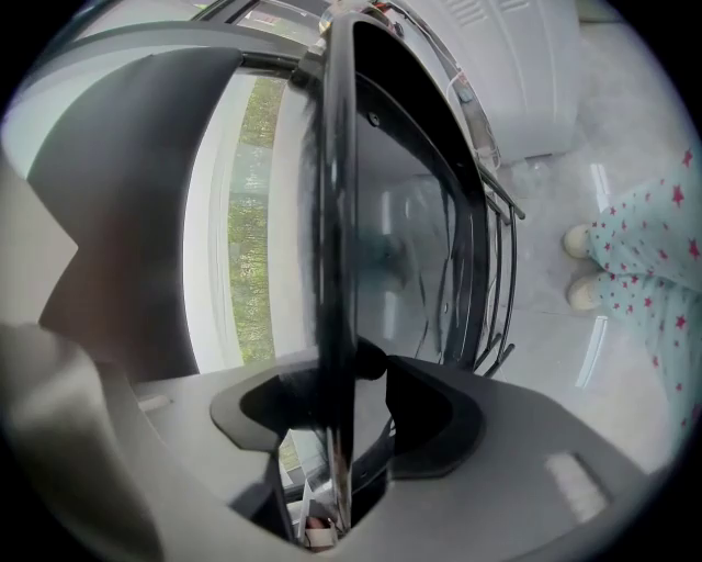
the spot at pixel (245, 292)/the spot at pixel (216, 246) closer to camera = the spot at pixel (216, 246)
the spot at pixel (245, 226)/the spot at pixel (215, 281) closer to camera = the spot at pixel (215, 281)
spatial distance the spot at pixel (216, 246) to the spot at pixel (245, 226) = 3 inches
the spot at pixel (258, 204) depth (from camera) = 15 inches
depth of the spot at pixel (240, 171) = 13 inches
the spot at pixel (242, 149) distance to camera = 13 inches
